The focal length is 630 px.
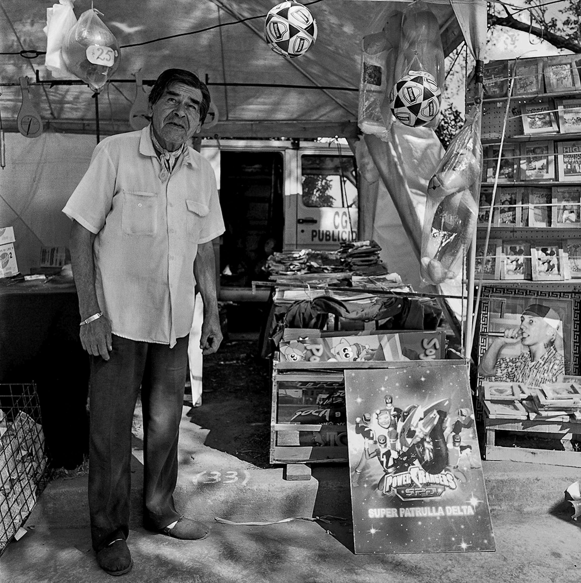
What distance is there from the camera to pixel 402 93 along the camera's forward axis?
3.52 metres

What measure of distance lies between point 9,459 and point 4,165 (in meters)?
3.21

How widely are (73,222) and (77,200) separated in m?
0.11

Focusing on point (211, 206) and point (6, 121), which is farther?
point (6, 121)

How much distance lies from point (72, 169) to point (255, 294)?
345 cm

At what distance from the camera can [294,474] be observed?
3.58m

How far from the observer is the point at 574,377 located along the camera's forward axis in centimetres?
413

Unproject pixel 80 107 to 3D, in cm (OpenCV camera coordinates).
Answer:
(-215, -189, 647)

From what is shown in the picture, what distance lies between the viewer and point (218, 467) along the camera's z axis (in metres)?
3.79

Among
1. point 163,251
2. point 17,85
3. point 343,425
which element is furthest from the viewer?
point 17,85

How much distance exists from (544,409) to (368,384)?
1.18m

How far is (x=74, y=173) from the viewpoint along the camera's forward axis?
6.18m

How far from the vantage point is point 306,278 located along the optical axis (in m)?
5.58

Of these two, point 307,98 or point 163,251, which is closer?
point 163,251

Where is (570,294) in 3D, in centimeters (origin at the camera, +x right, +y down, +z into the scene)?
(185, 2, 417)

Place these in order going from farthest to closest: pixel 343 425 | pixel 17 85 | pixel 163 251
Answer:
pixel 17 85 → pixel 343 425 → pixel 163 251

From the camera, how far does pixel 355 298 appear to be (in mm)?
4520

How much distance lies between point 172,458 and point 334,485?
0.95 metres

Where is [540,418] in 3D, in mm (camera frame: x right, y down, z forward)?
(1508, 763, 3797)

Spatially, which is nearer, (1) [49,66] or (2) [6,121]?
(1) [49,66]

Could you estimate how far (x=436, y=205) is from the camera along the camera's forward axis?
359 centimetres

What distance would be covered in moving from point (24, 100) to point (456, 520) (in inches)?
191

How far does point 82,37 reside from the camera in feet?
13.1
